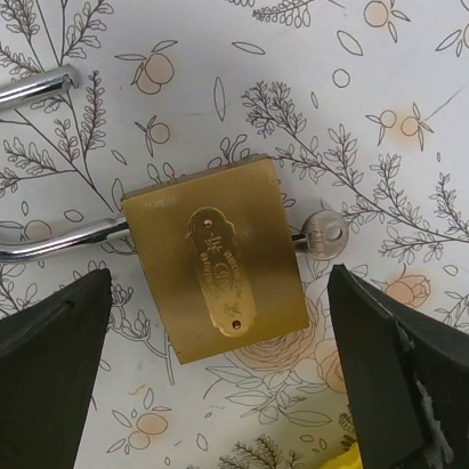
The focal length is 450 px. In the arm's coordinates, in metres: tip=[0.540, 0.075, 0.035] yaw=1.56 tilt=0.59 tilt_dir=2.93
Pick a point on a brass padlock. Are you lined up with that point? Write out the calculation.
Brass padlock: at (215, 243)
Going straight down, the gripper lands at: (219, 276)
Gap right in the image ≈ -0.002 m
Gap up in the image ≈ 0.012 m
Image right, in the arm's axes = (cos(yaw), sin(yaw)) = (cos(1.56), sin(1.56)) = (0.011, 1.000)
Image up, in the arm's axes = (-sin(yaw), cos(yaw)) = (-1.000, 0.011)
Move = gap right * image right + gap up * image up = -0.002 * (0.011, 1.000) + 0.012 * (-1.000, 0.011) = (-0.012, -0.002) m
Goal = tip + move = (0.540, 0.075) + (-0.012, -0.002) = (0.528, 0.073) m
Length of the move = sqrt((-0.012)^2 + (-0.002)^2) = 0.012 m
Lined up (within 0.02 m)? 0.012 < 0.02, so yes
